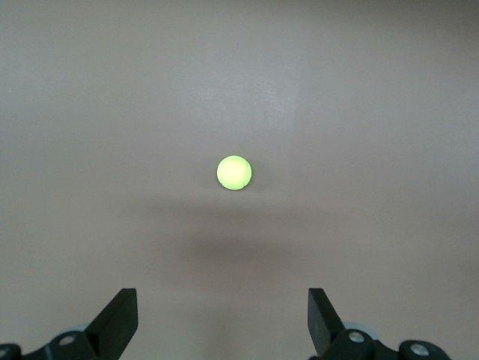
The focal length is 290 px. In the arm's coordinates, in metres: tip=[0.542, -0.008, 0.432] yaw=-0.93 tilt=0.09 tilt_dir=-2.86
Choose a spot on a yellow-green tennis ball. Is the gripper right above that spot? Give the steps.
Yellow-green tennis ball: pixel (233, 172)
Where the gripper would land: (242, 181)
Offset right in the picture: about -0.016 m
Offset up in the picture: about 0.018 m
Picture right, in the arm's axes = (cos(yaw), sin(yaw)) = (cos(-0.93), sin(-0.93)) = (0.598, -0.802)
Picture up, in the arm's axes = (-sin(yaw), cos(yaw)) = (0.802, 0.598)
Move = offset right * picture right + offset up * picture up = -0.016 * (0.598, -0.802) + 0.018 * (0.802, 0.598) = (0.005, 0.024) m
Goal = tip + move = (0.542, -0.008) + (0.005, 0.024) = (0.547, 0.016) m
Distance to move = sqrt(0.005^2 + 0.024^2) = 0.025 m
Lined up (within 0.02 m)? 0.025 >= 0.02, so no
